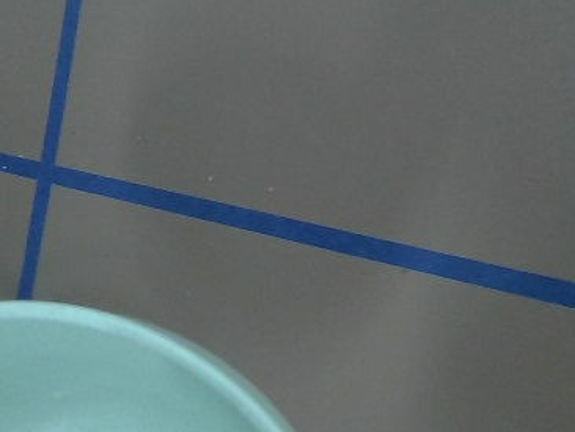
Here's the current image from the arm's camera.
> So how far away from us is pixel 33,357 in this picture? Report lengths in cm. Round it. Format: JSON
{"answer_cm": 18}
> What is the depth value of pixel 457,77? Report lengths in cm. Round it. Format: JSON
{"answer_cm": 30}
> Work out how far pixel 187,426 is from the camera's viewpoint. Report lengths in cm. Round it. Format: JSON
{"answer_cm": 19}
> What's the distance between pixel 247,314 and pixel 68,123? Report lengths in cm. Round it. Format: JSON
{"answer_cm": 14}
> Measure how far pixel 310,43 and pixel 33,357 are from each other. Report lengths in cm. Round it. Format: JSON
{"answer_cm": 20}
